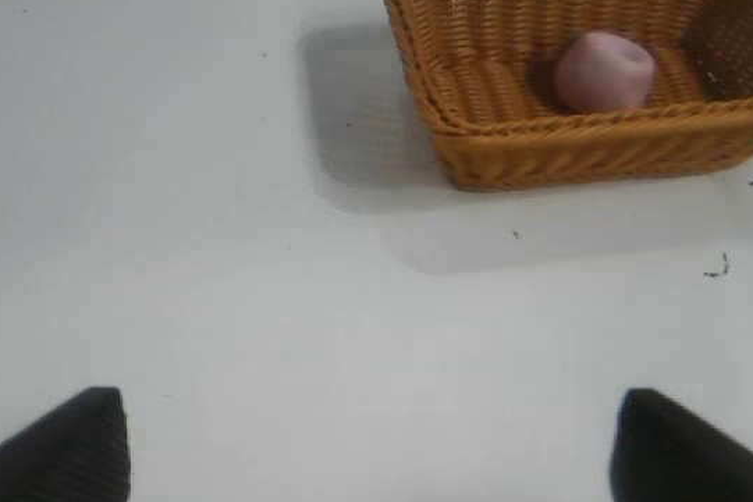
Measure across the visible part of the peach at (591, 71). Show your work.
True size ≈ 6.3 cm
Opposite edges: (554, 71), (656, 71)
Apparent size = 656 − 554 = 102 px
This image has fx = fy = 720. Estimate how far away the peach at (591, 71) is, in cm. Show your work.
Distance from the camera = focal length × true size / apparent size = 720 × 6.3 / 102 = 44.5 cm
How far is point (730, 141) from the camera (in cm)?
41.0
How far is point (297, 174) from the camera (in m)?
0.446
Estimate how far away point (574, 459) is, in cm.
34.1
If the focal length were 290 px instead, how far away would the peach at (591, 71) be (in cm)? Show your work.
Distance from the camera = focal length × true size / apparent size = 290 × 6.3 / 102 = 17.9 cm
